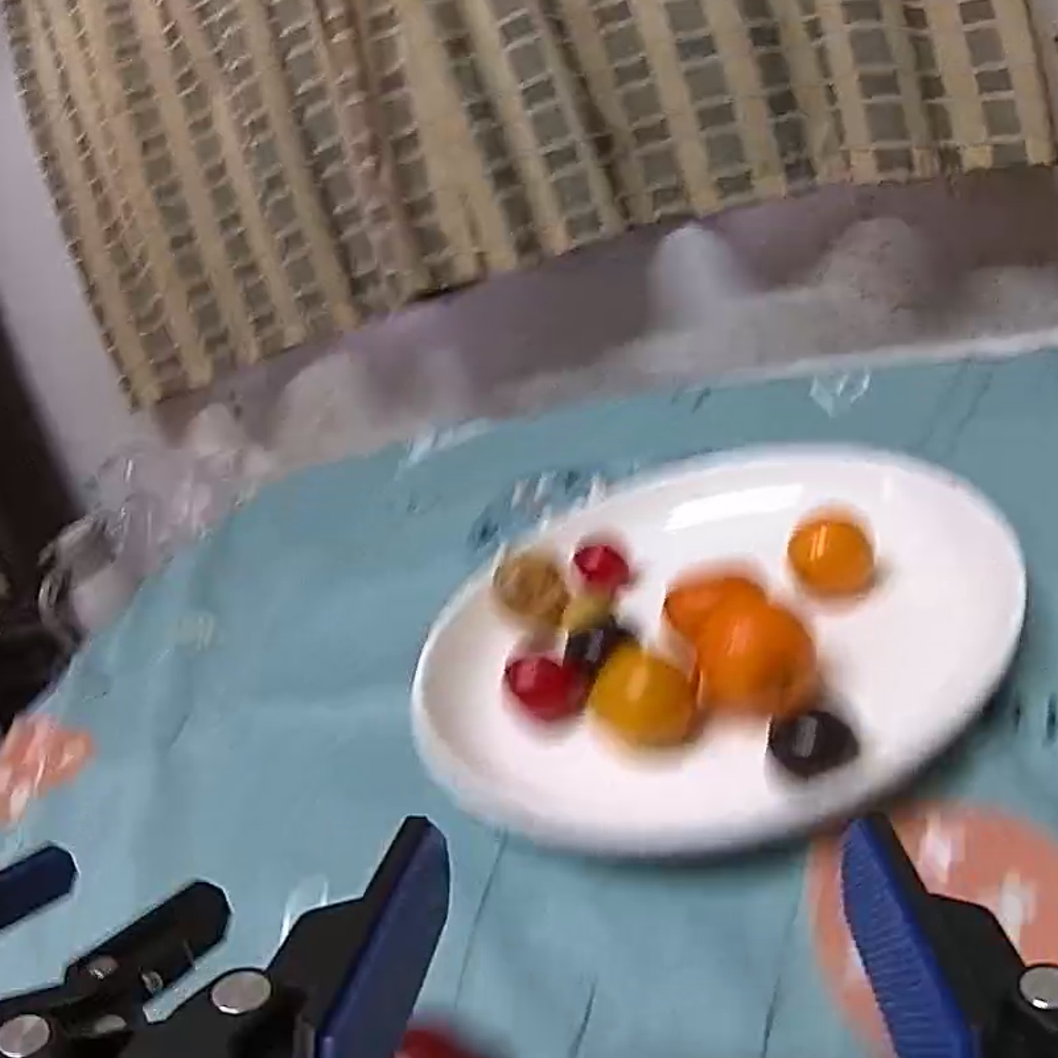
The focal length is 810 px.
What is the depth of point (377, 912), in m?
0.090
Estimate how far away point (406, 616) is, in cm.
44.9
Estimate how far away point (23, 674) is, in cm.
139.7
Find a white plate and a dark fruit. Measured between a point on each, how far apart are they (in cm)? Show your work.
White plate: at (913, 659), depth ~ 30.2 cm
Dark fruit: at (810, 742), depth ~ 25.4 cm
Gap in the image plane ~ 5.6 cm
Depth gap = 30.2 - 25.4 = 4.8 cm
Total distance = sqrt(gap in the image plane**2 + depth gap**2) = sqrt(5.6**2 + 4.8**2) = 7.4 cm
